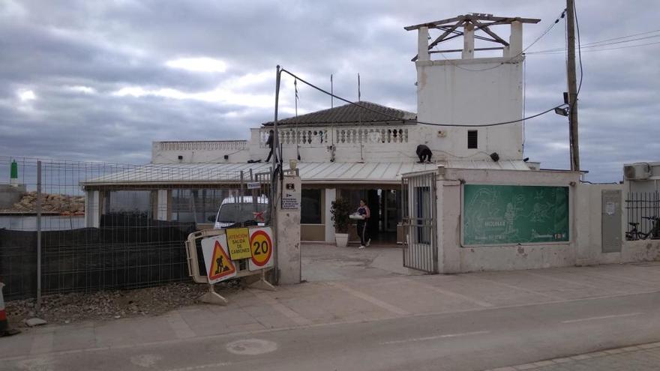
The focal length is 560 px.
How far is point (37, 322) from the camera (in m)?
8.31
